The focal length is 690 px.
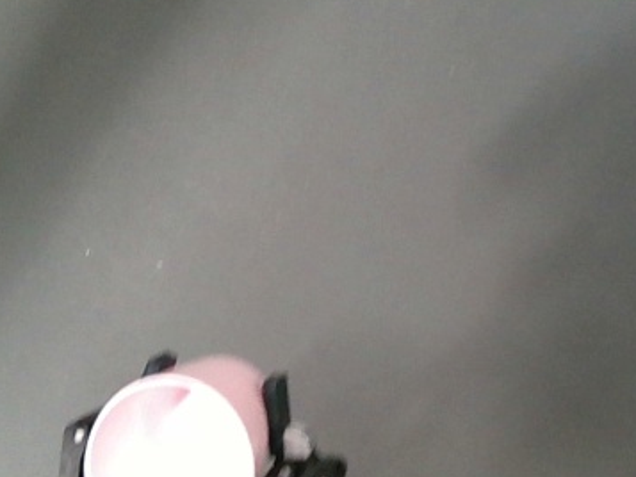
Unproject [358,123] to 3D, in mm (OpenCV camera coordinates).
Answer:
(36, -98, 602)

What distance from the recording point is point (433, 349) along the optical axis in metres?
0.66

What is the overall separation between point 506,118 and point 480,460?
1.135ft

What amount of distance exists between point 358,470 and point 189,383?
459 millimetres

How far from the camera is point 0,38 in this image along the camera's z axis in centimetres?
66.1

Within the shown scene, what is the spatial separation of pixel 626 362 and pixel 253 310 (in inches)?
14.14

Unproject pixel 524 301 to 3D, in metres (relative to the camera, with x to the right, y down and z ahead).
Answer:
(0.189, 0.058, 0.617)

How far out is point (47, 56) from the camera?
65.5cm

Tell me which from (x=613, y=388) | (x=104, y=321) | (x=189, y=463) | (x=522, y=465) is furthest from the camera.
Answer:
(x=104, y=321)

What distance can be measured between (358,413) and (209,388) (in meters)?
0.41

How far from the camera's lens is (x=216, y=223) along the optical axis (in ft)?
2.19

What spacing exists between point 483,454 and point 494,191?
0.28 meters

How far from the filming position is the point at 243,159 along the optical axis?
2.101 ft

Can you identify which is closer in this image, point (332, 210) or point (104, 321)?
point (332, 210)

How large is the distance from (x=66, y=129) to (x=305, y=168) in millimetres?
234

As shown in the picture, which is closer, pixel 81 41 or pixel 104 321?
pixel 81 41

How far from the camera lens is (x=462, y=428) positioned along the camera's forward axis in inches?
26.62

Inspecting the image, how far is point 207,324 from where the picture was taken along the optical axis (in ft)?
2.33

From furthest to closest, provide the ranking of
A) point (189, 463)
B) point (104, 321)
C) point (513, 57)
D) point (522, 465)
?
point (104, 321) > point (522, 465) > point (513, 57) > point (189, 463)

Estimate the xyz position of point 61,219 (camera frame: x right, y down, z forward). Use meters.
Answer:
(-0.255, -0.017, 0.711)

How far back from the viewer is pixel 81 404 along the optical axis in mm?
789

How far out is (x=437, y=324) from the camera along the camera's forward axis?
25.44 inches

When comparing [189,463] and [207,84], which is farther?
[207,84]
